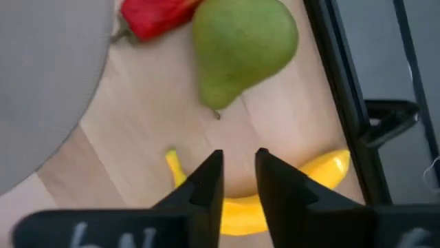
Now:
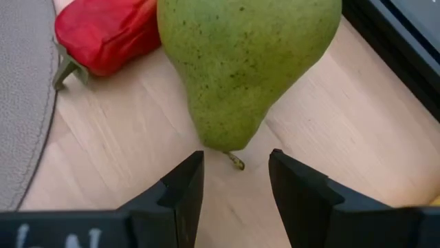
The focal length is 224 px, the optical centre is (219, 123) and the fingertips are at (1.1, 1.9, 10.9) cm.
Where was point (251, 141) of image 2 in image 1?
[228, 106]
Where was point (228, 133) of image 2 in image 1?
[217, 101]
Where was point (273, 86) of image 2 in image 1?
[248, 83]
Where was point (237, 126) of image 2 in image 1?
[223, 98]
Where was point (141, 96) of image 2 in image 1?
[166, 58]
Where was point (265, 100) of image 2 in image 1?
[242, 89]
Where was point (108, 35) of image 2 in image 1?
[156, 20]
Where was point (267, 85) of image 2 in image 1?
[244, 84]
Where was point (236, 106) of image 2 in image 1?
[225, 89]
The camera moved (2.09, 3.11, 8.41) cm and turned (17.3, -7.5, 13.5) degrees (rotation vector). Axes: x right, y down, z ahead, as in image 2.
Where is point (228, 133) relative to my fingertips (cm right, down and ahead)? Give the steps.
In image 1: (217, 101)
Lens distortion: small
Without the rotation = (217, 101) rotated by (-17.3, 7.5, -13.5) degrees = (250, 166)
Shift in y = 166 - 133 = 33 px
Pixels from centre = 166 - 123 = 43 px
Depth = (focal length * move down - pixels from centre * move ahead) / shift = (224 * 3.11 - 43 * 8.41) / 33 = (696.64 - 361.63) / 33 = 335.01 / 33 = 10.2 cm
Right of the camera = (x - centre x) * depth / focal length = (228 - 219) * 10.2 / 224 = 0.4 cm
Down from the camera = (y - centre y) * depth / focal length = (133 - 123) * 10.2 / 224 = 0.5 cm
From the fingertips = (right, down, depth) - fingertips = (0.4, 0.5, 10.2) - (1.1, 1.9, 10.9) = (-0.7, -1.4, -0.7) cm
Between the fingers? maybe
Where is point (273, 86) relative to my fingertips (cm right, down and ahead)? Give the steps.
In image 1: (248, 83)
Lens distortion: small
Without the rotation = (248, 83) rotated by (-17.3, 7.5, -13.5) degrees = (276, 141)
Shift in y = 141 - 86 = 55 px
Pixels from centre = 141 - 123 = 18 px
Depth = (focal length * move down - pixels from centre * move ahead) / shift = (224 * 3.11 - 18 * 8.41) / 55 = (696.64 - 151.38) / 55 = 545.26 / 55 = 9.9 cm
Right of the camera = (x - centre x) * depth / focal length = (273 - 219) * 9.9 / 224 = 2.4 cm
Down from the camera = (y - centre y) * depth / focal length = (86 - 123) * 9.9 / 224 = -1.6 cm
From the fingertips = (right, down, depth) - fingertips = (2.4, -1.6, 9.9) - (1.1, 1.9, 10.9) = (1.3, -3.5, -1.0) cm
Between the fingers? no
